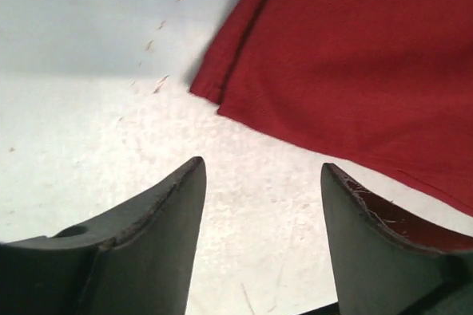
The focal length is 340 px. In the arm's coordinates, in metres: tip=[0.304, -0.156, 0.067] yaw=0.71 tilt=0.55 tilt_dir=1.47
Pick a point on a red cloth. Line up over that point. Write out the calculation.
Red cloth: pixel (405, 52)
Spot straight below the gripper: (222, 118)
Offset right in the image ≈ 0.126 m
Offset up in the image ≈ 0.024 m
Image right, in the arm's axes = (cos(yaw), sin(yaw)) = (cos(0.71), sin(0.71)) = (0.758, 0.652)
Image up, in the arm's axes = (-sin(yaw), cos(yaw)) = (-0.652, 0.758)
Move = offset right · image right + offset up · image up = 0.126 · (0.758, 0.652) + 0.024 · (-0.652, 0.758) = (0.080, 0.100) m
New position = tip + move = (0.304, -0.156) + (0.080, 0.100) = (0.384, -0.056) m
Distance to move = √(0.080² + 0.100²) = 0.128 m
Already lined up (within 0.02 m)? 0.128 ≥ 0.02, so no
